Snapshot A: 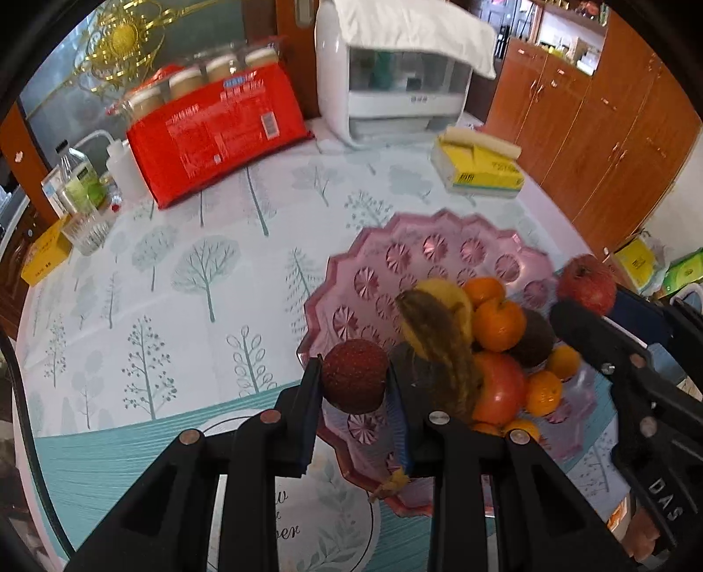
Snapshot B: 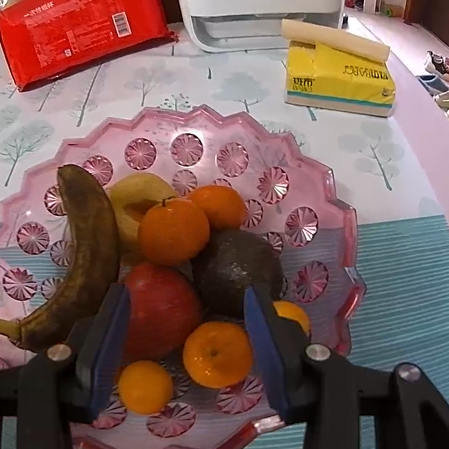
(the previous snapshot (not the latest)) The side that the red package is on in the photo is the left.
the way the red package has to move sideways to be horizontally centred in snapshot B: right.
